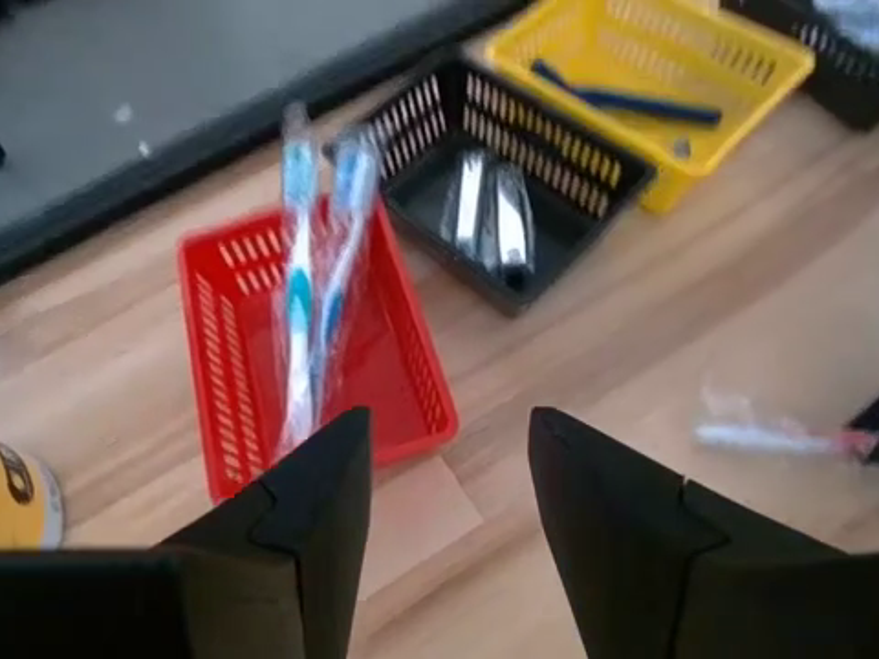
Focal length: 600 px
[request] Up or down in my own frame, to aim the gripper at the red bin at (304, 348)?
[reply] The gripper should go down.
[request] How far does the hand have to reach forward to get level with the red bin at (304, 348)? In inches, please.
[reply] Roughly 7.2 in ahead of the tips.
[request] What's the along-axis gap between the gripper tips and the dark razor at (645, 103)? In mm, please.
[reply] That'd be 313 mm.
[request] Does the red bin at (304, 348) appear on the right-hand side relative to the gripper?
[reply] no
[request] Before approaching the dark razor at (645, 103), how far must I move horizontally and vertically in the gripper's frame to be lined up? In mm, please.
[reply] It's 147 mm right and 66 mm up.
